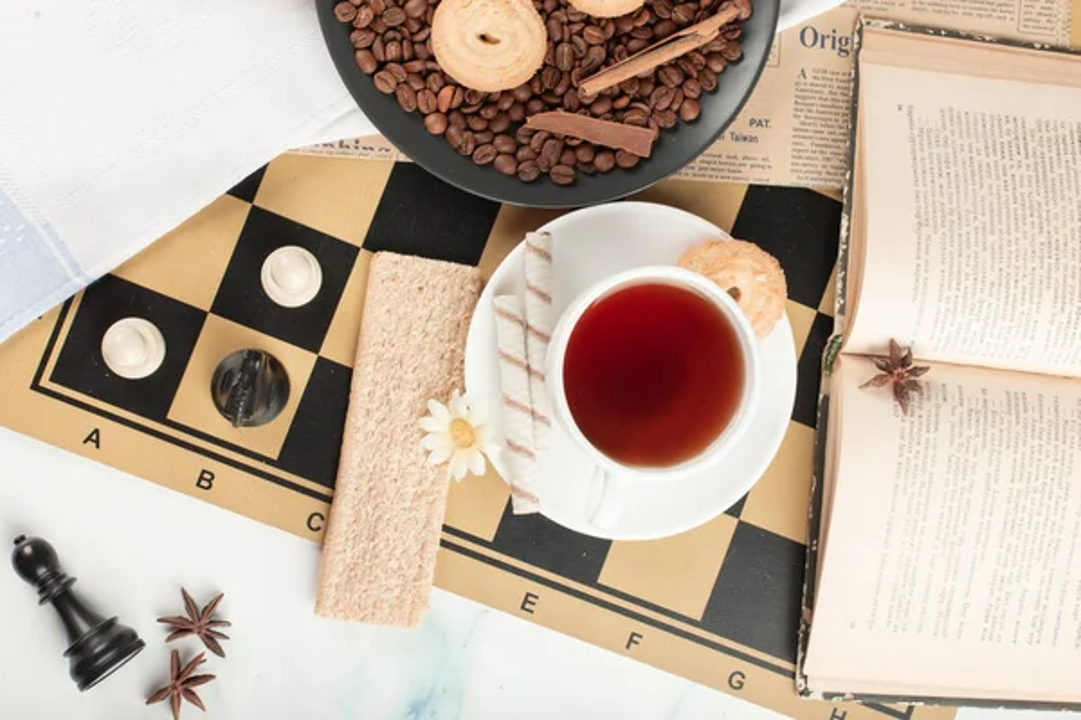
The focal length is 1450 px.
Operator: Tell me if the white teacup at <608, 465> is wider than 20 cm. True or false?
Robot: false
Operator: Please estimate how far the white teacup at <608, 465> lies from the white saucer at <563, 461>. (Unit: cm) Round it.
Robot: ~5 cm
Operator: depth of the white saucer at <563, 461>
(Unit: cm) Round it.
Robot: ~61 cm
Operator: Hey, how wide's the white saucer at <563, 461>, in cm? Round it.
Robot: ~14 cm
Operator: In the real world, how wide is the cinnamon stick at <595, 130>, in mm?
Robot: ~10 mm
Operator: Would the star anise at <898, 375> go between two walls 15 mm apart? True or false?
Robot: false
